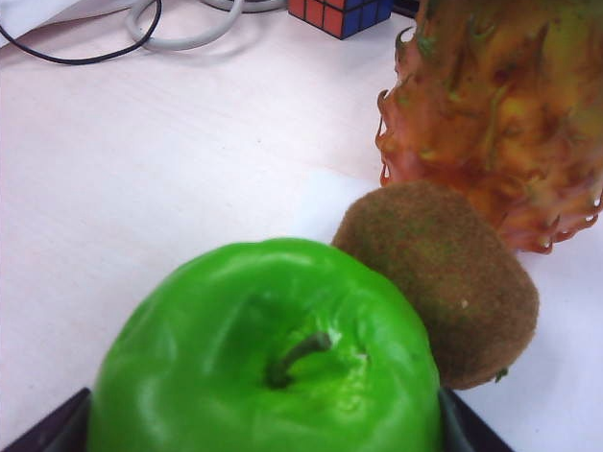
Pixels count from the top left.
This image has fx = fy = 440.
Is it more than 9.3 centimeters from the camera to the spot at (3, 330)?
Yes
